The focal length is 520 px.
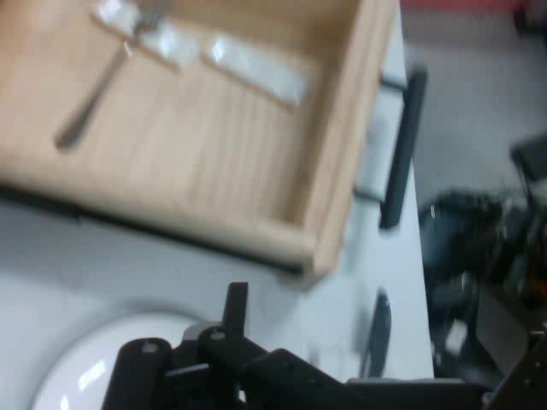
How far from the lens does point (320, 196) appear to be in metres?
0.387

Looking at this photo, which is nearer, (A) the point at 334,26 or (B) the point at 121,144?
(B) the point at 121,144

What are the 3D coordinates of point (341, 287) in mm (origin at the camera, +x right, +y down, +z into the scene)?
(61, 76, 471)

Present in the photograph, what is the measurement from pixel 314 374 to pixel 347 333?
0.365 meters

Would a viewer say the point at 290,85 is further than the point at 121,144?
Yes

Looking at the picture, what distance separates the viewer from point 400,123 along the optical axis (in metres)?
0.516

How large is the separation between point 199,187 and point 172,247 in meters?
0.062

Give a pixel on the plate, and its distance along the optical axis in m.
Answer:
(102, 358), 0.414 m

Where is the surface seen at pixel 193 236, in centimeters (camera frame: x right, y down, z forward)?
(-6.2, 2.4, 39.5)

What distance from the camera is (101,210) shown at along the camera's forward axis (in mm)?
395

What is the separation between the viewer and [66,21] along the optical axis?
53.4 cm

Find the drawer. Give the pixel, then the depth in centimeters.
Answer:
(213, 153), 50.1 centimeters

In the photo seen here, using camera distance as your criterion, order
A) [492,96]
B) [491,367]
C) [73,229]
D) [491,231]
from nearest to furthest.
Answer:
[73,229] → [491,367] → [491,231] → [492,96]

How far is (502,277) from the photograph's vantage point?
2.561 ft

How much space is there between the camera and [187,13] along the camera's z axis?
557 millimetres

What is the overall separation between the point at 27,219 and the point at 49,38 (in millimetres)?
194

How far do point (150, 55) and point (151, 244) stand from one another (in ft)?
0.664

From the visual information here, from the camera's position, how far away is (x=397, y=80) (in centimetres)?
54.8

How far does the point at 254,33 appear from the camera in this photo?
559mm

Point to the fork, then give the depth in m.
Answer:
(93, 104), 0.502 m
